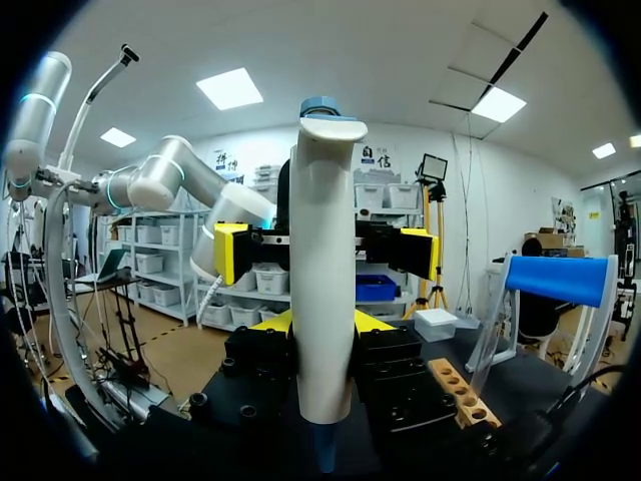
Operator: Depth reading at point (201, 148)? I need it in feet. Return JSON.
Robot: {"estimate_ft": 8.8}
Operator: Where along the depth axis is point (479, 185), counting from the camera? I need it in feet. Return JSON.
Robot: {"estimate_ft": 7.6}
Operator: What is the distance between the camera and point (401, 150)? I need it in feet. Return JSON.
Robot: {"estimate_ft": 7.9}
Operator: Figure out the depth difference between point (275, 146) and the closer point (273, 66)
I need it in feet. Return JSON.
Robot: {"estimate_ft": 3.6}
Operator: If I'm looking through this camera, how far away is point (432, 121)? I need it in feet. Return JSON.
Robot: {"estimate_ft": 7.3}
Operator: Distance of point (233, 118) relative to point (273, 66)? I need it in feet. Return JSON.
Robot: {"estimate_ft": 3.7}
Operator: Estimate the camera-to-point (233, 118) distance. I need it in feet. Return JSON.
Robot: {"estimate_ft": 7.6}
